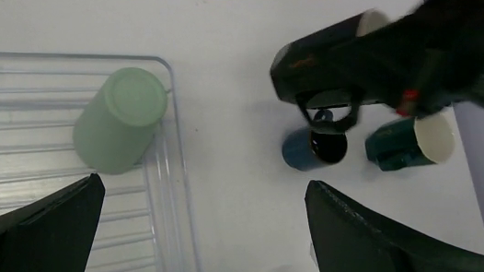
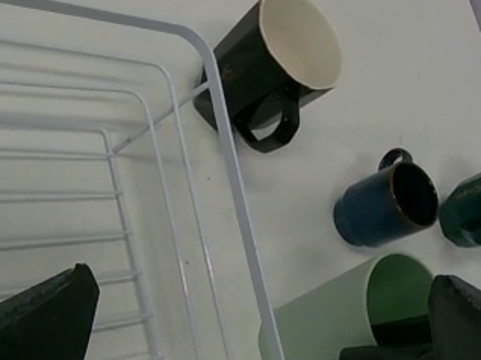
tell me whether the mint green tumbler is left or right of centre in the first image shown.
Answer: left
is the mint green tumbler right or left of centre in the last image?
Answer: right
